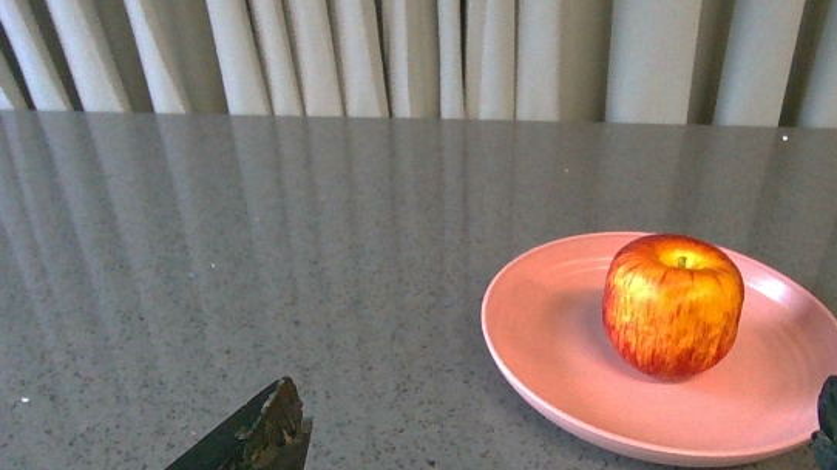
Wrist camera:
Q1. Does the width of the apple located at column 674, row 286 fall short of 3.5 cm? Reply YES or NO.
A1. NO

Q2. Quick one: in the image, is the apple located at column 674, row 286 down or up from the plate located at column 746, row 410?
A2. up

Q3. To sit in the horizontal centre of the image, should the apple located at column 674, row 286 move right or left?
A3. left

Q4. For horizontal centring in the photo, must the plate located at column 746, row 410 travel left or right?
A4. left

